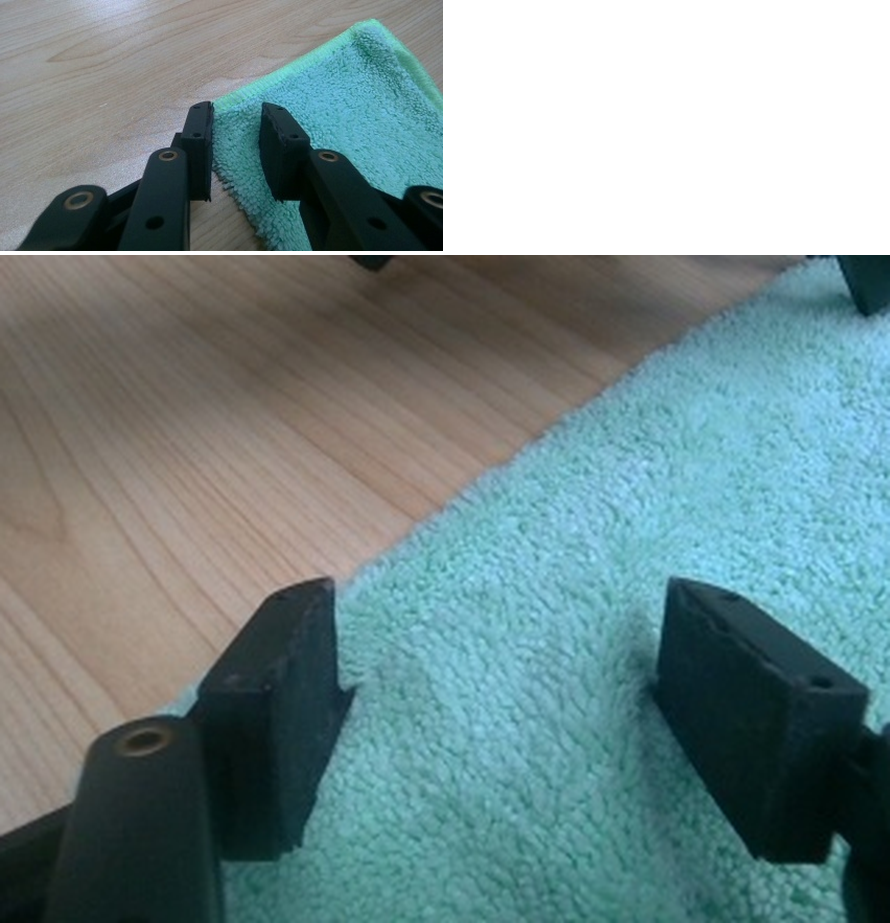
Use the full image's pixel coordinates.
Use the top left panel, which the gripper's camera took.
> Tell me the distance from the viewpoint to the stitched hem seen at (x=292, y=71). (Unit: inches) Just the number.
4.8
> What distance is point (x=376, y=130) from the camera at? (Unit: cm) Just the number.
11.6
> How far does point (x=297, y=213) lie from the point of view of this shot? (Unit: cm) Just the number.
9.2
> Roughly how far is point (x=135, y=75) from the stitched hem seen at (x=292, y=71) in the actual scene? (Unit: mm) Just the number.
84
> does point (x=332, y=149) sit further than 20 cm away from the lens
no
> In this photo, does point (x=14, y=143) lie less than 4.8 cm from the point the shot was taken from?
no
